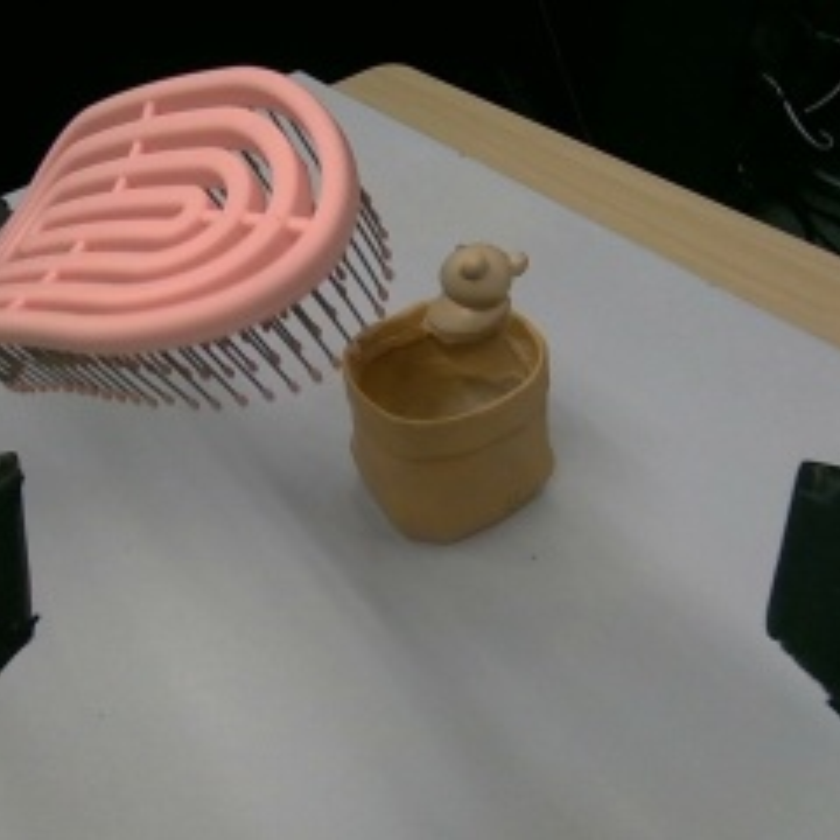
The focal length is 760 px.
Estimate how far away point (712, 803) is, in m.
0.242
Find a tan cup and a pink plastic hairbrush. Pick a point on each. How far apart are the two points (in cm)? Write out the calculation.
Tan cup: at (432, 446), depth ≈ 27.1 cm
Pink plastic hairbrush: at (180, 260), depth ≈ 14.6 cm
Difference in the image plane ≈ 7.8 cm
Depth difference = 27.1 - 14.6 = 12.5 cm
Distance = sqrt(difference in the image plane^2 + depth difference^2) = sqrt(7.8^2 + 12.5^2) = 14.7 cm
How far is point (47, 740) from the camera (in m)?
0.283
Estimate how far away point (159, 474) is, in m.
0.363
